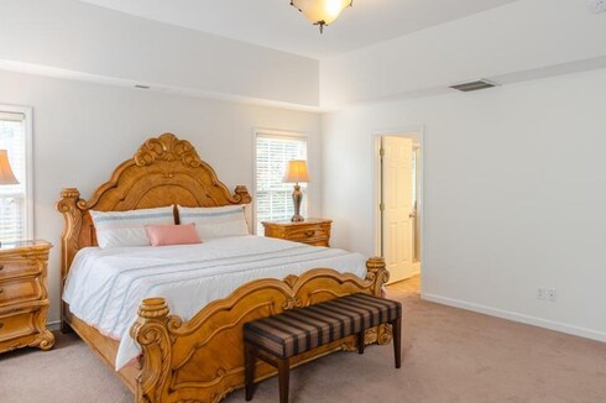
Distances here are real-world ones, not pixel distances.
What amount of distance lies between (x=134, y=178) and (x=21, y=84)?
47.3 inches

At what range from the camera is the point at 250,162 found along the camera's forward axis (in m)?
5.37

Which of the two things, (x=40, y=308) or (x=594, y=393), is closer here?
(x=594, y=393)

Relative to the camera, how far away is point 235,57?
470 cm

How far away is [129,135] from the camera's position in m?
4.44

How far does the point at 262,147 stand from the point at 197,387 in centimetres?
343

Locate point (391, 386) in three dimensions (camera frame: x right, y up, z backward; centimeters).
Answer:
(57, -118, -289)

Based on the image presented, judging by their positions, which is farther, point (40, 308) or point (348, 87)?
point (348, 87)

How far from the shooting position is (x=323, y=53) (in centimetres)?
513

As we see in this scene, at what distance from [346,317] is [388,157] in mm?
3121

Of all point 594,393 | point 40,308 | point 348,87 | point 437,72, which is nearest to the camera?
point 594,393

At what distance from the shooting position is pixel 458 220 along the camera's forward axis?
464cm

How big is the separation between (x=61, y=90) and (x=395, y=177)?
3801 millimetres

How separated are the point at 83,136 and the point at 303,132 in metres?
2.67

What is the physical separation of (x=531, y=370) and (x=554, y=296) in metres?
1.08

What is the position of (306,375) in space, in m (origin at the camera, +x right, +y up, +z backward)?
(0.02, -1.18, -3.10)

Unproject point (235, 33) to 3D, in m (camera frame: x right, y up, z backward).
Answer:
(-0.67, 1.68, -4.44)

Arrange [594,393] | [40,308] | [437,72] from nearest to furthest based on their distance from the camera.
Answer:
[594,393]
[40,308]
[437,72]

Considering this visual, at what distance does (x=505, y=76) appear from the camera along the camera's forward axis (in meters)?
3.80

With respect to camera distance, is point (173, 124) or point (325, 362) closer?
point (325, 362)

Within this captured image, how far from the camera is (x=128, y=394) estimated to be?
282 cm

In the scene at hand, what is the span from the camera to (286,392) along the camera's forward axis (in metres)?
2.49

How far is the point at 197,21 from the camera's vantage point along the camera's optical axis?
4071 millimetres
